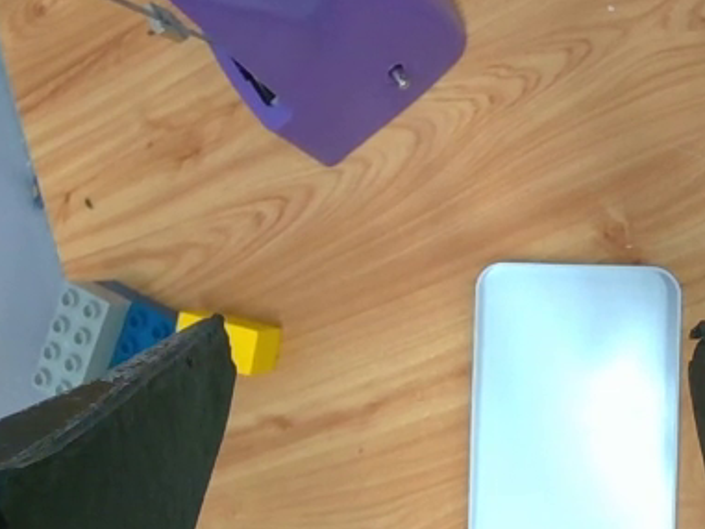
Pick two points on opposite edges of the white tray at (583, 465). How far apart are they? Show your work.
True span ≈ 10.0 cm
Edge pixels: (472, 462), (675, 468)
Span in the image = √((675 − 472)² + (468 − 462)²) = 203 px
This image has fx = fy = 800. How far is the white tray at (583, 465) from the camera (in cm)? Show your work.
Depth = focal length × true span / span in the image = 800 × 10.0 / 203 = 39.4 cm
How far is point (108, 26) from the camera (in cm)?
48.8
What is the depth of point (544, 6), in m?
0.411
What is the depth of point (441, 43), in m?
0.400
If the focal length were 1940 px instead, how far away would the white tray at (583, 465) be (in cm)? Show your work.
Depth = focal length × true span / span in the image = 1940 × 10.0 / 203 = 95.6 cm
